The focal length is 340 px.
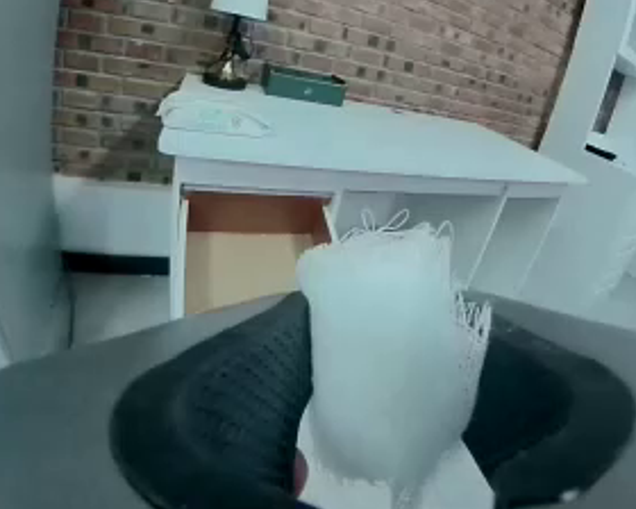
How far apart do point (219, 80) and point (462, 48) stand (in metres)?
1.041

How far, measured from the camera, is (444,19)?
1.087 m

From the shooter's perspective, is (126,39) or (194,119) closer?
(194,119)

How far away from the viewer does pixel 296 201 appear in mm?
779

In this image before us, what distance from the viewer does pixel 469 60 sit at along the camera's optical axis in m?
1.244

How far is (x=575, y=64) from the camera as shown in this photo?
133.3cm

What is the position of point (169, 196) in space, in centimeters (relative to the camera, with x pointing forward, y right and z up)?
(121.3, -54.0, 18.5)

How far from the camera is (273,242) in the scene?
2.700ft

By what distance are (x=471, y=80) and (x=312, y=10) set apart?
828 millimetres

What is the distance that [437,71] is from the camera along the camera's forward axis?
1.234 metres

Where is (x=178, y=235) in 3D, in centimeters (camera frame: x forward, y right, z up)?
(65.4, -26.4, 2.7)

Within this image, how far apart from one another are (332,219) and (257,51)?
2.188ft

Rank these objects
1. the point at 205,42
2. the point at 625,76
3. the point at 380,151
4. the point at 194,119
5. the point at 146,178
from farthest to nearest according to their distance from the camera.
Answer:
1. the point at 625,76
2. the point at 146,178
3. the point at 205,42
4. the point at 380,151
5. the point at 194,119

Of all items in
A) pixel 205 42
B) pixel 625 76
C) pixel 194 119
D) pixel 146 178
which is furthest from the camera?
pixel 625 76

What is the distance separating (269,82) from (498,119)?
1241 millimetres

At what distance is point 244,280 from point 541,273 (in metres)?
1.772

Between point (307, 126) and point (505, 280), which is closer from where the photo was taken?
point (307, 126)

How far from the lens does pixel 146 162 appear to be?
1130 millimetres

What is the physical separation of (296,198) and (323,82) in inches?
18.05

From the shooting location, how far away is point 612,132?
183.3 centimetres

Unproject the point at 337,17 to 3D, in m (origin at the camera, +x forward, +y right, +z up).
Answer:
(0.984, 0.049, 0.807)

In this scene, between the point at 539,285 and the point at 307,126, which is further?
the point at 539,285

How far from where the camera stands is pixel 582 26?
1224mm
